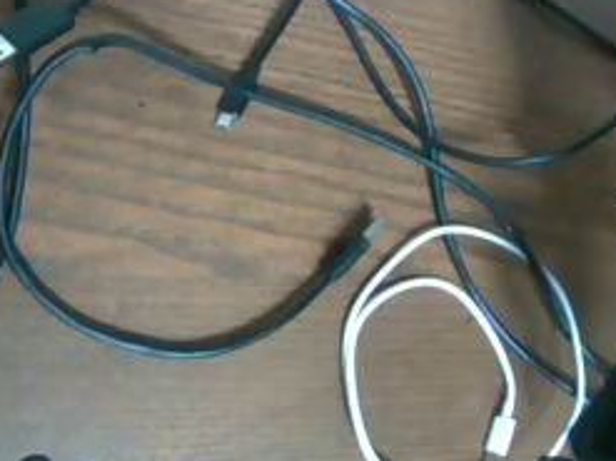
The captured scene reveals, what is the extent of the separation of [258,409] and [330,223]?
0.088 m

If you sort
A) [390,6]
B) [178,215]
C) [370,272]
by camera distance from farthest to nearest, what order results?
[390,6] > [370,272] > [178,215]

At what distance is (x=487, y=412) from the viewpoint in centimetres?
38.8

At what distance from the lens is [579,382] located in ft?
1.323

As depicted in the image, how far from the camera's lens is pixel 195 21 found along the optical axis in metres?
0.350

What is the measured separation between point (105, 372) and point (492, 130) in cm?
22.5

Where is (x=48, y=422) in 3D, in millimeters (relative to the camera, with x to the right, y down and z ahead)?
(-97, 72, 303)

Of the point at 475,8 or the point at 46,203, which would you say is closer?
the point at 46,203

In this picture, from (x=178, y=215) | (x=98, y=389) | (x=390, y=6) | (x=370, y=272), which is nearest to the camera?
(x=98, y=389)

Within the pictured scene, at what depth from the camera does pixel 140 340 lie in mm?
322

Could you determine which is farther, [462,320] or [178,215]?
[462,320]

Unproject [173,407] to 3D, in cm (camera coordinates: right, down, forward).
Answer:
(-5.4, 7.1, 32.4)

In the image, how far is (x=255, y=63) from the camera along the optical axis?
0.356m

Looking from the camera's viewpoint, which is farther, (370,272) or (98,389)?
(370,272)

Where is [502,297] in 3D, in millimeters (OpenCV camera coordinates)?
(96, 33, 401)

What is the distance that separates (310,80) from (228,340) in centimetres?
12.4

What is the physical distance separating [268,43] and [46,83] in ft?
0.323

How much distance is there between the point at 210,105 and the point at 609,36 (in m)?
0.247

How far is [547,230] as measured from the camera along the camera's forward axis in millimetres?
419

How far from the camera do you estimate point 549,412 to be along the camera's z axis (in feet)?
1.327

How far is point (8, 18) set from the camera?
0.316 metres

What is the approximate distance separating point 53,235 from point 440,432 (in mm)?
194

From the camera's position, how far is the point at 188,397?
32.8cm
